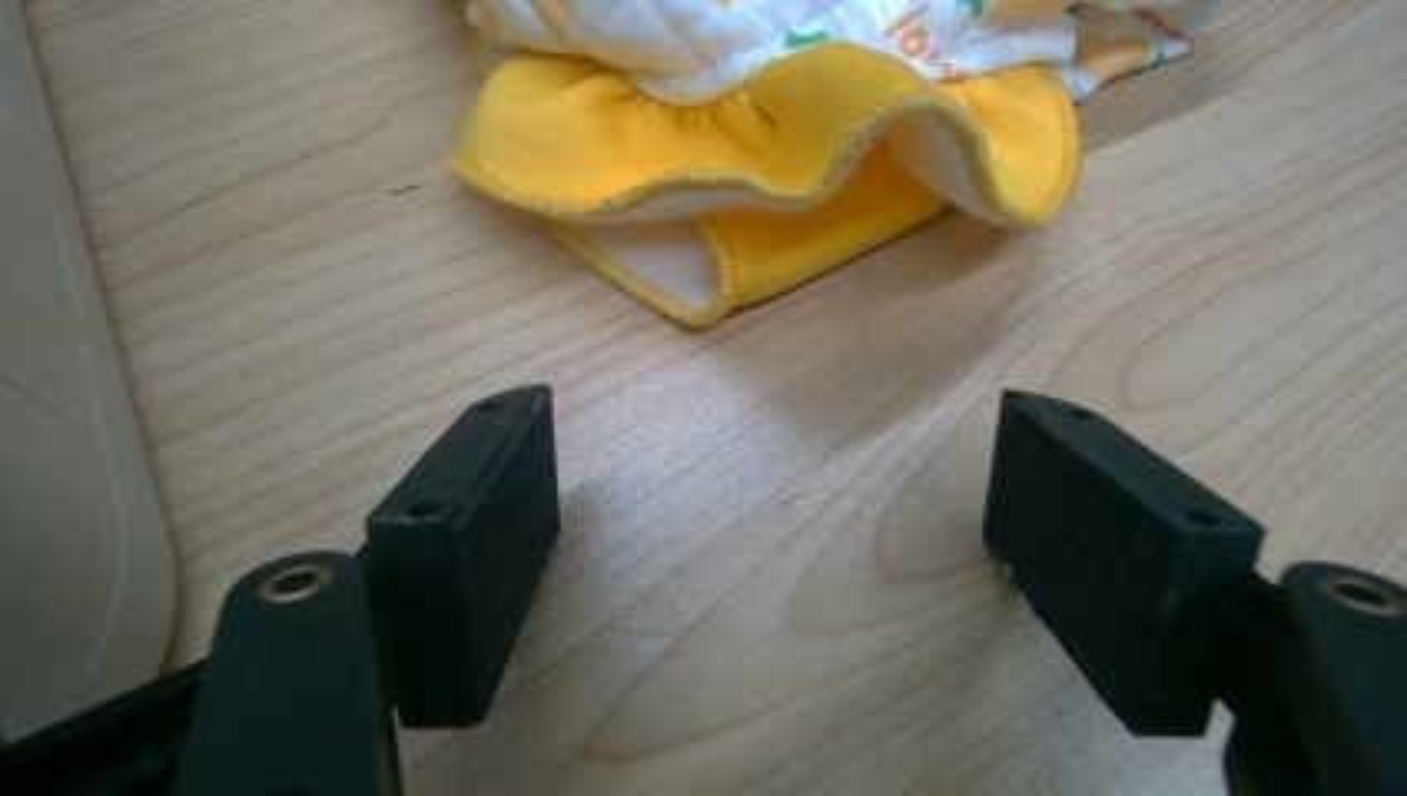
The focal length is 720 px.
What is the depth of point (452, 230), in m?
0.134
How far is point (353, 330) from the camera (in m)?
0.123
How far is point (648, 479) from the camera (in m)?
0.110
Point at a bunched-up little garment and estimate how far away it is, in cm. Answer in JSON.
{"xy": [731, 137], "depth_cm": 12.4}
